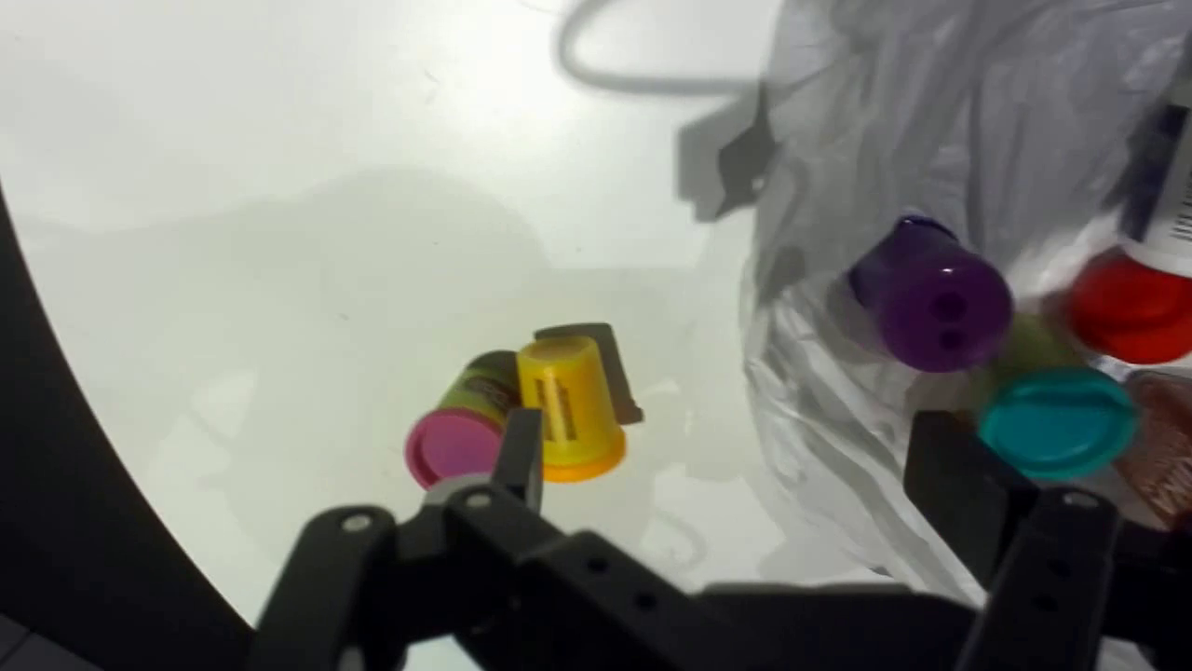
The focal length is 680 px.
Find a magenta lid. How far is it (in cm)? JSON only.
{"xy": [453, 444], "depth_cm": 30.6}
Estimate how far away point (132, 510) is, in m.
1.550
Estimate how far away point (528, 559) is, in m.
0.093
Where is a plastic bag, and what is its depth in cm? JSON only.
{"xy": [916, 138], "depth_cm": 20.8}
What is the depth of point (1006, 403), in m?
0.255
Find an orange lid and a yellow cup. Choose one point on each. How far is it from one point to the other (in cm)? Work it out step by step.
Orange lid: at (1131, 301), depth ≈ 26.1 cm
Yellow cup: at (561, 369), depth ≈ 30.0 cm
Gap across the image ≈ 22.2 cm
Depth gap = 30.0 − 26.1 = 3.9 cm
Total distance = √(gap across the image² + depth gap²) = √(22.2² + 3.9²) = 22.5 cm
